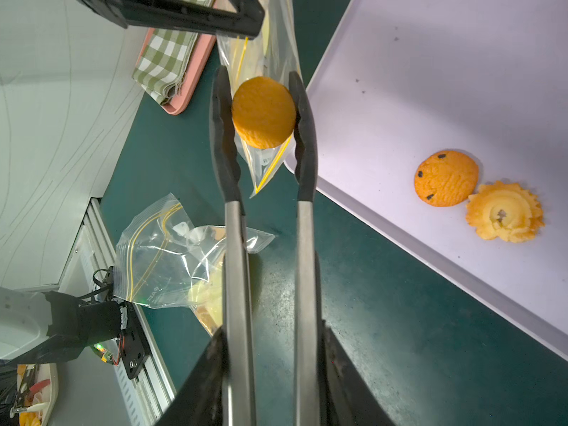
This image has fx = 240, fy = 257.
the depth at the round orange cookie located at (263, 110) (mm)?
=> 110 millimeters.
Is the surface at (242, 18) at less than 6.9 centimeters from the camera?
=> No.
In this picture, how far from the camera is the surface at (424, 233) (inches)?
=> 8.2 inches.
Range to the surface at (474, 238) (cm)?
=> 19.1 centimeters.
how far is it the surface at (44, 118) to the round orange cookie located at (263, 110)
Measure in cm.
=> 57.2 centimeters.
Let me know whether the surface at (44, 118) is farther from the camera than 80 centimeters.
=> No.
